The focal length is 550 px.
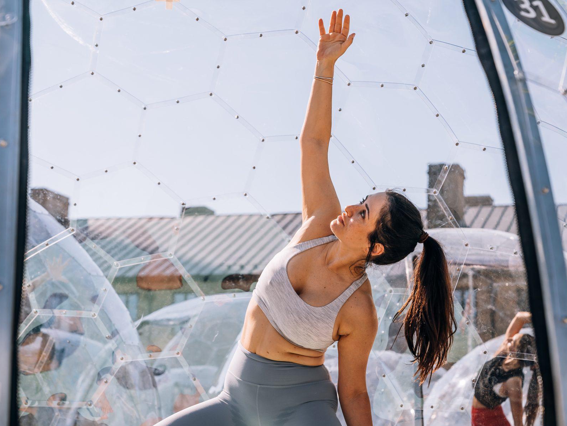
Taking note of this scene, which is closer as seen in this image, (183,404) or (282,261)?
(282,261)

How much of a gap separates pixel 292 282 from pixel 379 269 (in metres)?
1.50

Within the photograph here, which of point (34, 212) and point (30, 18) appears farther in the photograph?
point (34, 212)

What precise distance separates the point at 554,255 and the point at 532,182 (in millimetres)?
349

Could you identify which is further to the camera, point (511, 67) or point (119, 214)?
point (119, 214)

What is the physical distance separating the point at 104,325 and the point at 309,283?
63.9 inches

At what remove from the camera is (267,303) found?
8.27 feet

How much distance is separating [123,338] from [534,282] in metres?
2.46

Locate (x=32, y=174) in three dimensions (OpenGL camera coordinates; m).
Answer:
(-1.53, 0.24, -3.38)

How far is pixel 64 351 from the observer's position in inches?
133

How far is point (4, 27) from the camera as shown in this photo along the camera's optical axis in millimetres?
2396

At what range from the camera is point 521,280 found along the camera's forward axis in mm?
3662

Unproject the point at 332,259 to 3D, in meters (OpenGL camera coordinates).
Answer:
(0.23, -0.22, -2.57)

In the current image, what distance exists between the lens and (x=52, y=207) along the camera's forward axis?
3419mm

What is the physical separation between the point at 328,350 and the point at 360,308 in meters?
1.45

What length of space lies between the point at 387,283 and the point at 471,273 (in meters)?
0.57

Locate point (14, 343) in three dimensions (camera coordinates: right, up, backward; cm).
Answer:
(-107, -52, -219)

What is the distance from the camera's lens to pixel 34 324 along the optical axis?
10.7 feet

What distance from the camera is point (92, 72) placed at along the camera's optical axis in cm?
350

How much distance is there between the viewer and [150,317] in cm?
365

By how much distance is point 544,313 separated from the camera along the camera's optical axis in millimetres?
2549
